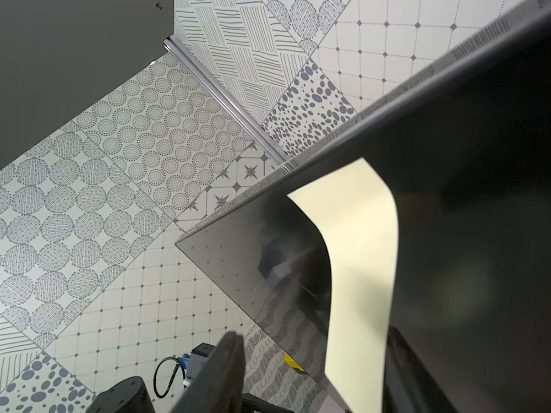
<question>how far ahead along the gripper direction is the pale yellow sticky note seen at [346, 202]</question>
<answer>about 33 mm</answer>
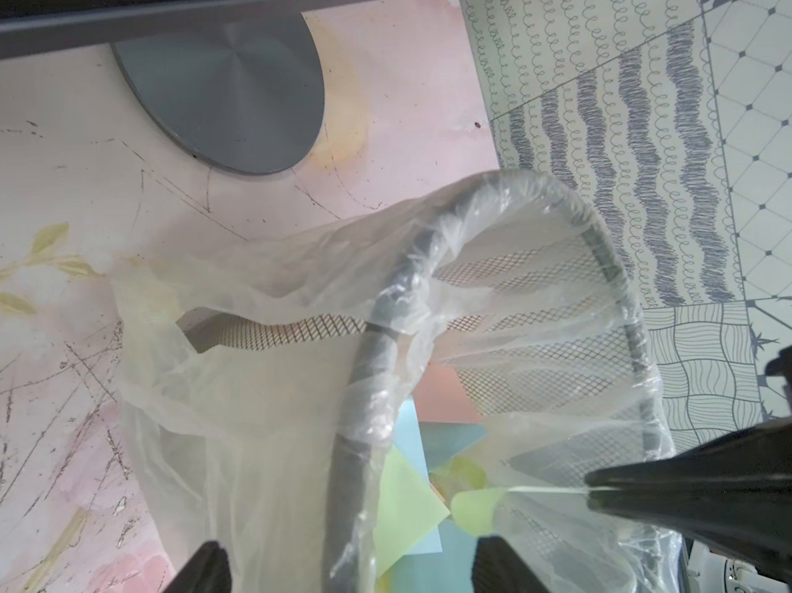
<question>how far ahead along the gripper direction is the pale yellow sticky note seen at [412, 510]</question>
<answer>about 90 mm</answer>
